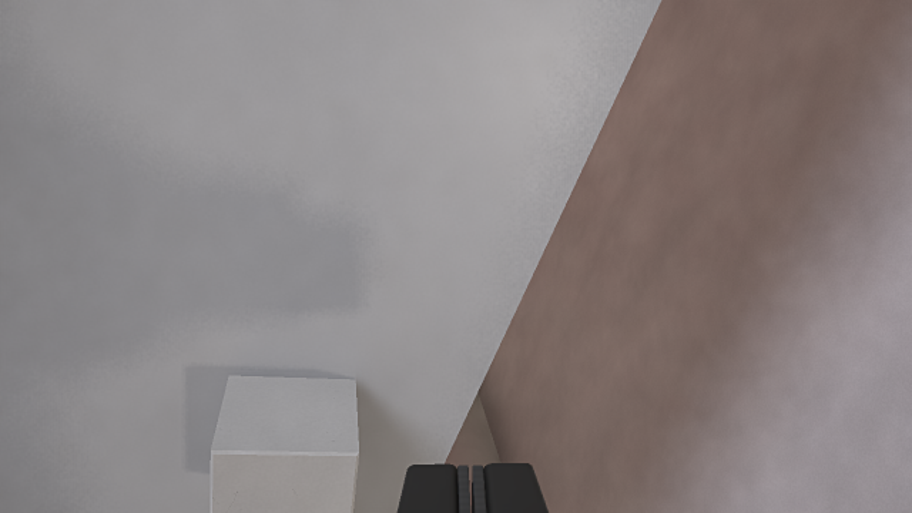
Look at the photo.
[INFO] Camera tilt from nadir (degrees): 24
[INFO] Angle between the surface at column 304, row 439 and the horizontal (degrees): 90
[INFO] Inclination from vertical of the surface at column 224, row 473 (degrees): 90
